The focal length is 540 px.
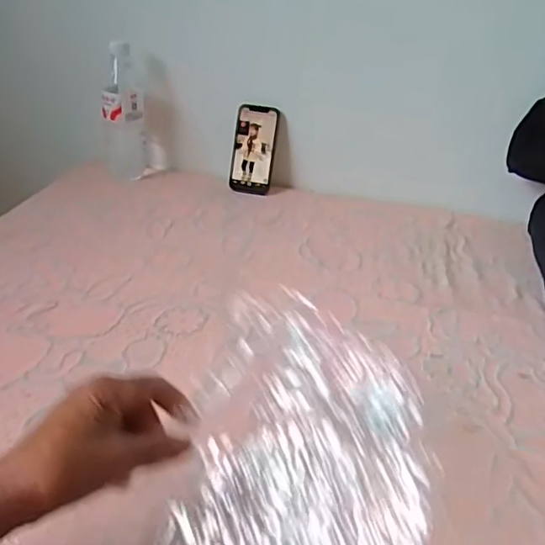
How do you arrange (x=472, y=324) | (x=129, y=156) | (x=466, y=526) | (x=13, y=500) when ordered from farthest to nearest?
1. (x=129, y=156)
2. (x=472, y=324)
3. (x=466, y=526)
4. (x=13, y=500)

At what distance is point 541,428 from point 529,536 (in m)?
0.124

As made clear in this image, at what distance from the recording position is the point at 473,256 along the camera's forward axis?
2.609 feet

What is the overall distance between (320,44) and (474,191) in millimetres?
414

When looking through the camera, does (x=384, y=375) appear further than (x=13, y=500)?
Yes

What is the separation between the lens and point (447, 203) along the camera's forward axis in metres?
1.080

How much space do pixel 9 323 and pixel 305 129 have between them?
716 millimetres

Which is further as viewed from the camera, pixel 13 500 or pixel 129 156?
pixel 129 156

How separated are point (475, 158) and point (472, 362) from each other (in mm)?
582

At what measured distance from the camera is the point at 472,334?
0.634 meters

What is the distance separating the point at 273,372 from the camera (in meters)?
0.354

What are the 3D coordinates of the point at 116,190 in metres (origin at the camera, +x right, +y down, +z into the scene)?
(-0.259, -0.136, 0.897)

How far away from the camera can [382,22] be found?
40.40 inches

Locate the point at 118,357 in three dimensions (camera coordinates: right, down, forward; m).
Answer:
(-0.159, 0.087, 0.554)

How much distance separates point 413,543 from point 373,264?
0.478 metres

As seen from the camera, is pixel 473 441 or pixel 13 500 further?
pixel 473 441

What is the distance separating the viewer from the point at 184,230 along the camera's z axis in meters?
0.804

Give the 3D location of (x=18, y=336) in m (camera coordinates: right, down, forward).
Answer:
(-0.267, 0.068, 0.566)

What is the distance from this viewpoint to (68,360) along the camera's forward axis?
54.6 centimetres

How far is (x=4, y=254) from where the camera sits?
0.698 m

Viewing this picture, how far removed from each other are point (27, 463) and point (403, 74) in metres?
0.987

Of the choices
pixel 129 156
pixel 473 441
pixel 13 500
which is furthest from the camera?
pixel 129 156

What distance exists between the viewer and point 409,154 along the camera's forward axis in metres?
1.084
